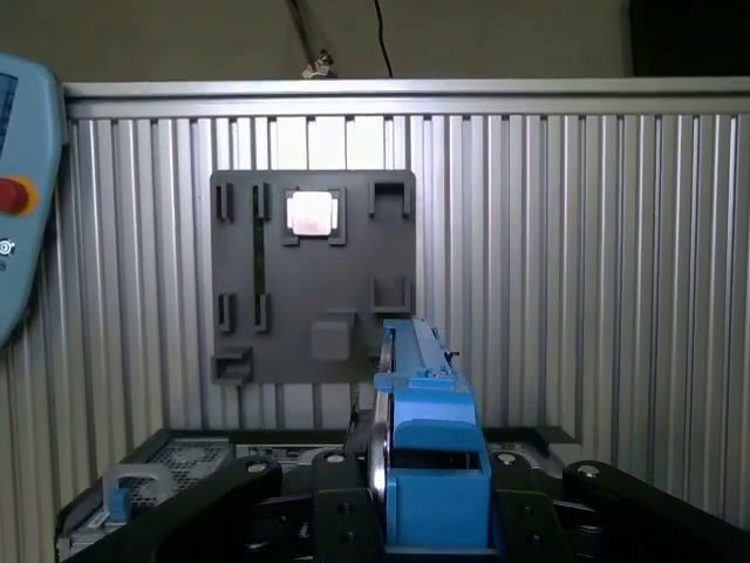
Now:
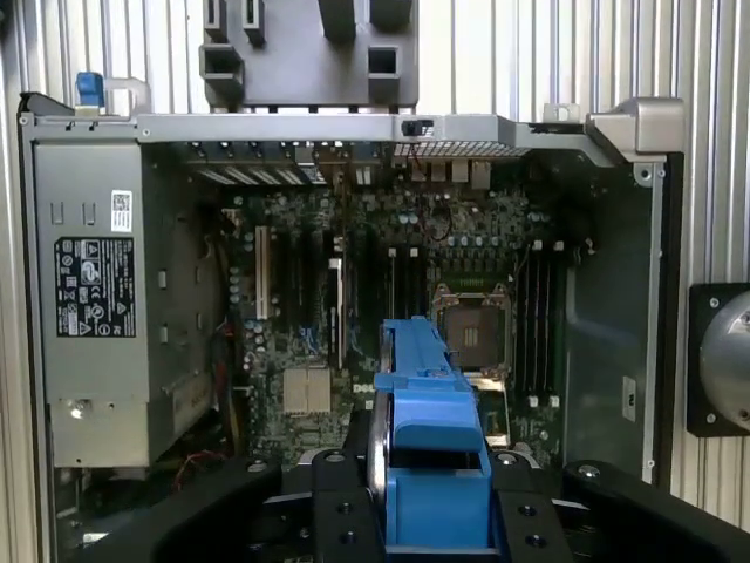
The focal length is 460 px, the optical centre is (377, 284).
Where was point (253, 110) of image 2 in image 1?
[260, 387]
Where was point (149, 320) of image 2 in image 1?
out of view
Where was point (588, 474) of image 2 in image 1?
on the gripper
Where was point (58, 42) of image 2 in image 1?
[79, 326]
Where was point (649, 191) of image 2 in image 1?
out of view
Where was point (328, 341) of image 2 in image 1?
out of view
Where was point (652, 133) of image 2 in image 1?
hidden
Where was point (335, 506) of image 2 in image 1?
on the gripper
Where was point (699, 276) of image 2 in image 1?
hidden
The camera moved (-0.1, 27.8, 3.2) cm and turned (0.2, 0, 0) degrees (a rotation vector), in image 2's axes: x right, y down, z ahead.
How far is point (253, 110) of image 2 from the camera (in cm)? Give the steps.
Match in image 1: (260, 387)
Lens distortion: small
Without the rotation = (260, 387) rotated by (-0.2, 0, 0) degrees = (260, 389)
Disparity in y = 389 − 110 = 279 px
Pixels from centre = 389 − 284 = 105 px
Depth = (focal length × move down − pixels from centre × move ahead) ÷ disparity = (460 × 27.8 − 105 × 3.2) ÷ 279 = (12788 − 336) ÷ 279 = 12452 ÷ 279 = 44.6 cm
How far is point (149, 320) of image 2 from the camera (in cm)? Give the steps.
Match in image 1: out of view, so can't triangulate
Depth by eye ≈ 29.6 cm
